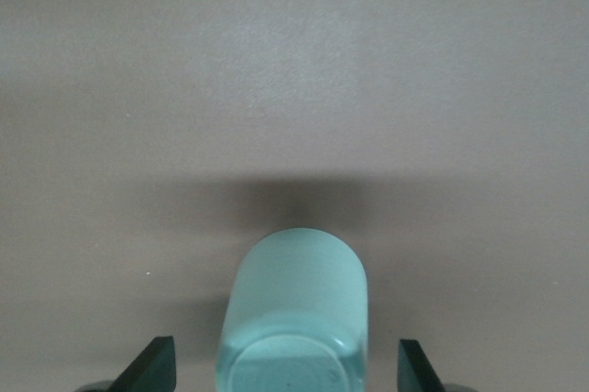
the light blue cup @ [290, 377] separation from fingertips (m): 0.033
